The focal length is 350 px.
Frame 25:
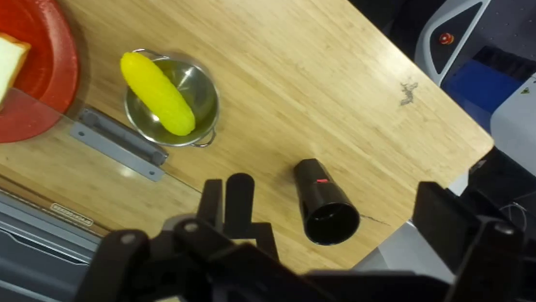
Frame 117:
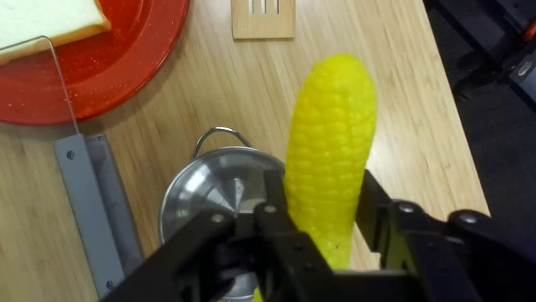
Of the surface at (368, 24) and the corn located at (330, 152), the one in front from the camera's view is the corn located at (330, 152).
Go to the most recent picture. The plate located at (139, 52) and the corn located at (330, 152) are 0.229 m apart.
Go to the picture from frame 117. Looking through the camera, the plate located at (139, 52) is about 0.304 m away.
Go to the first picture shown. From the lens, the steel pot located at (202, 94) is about 0.491 m away.
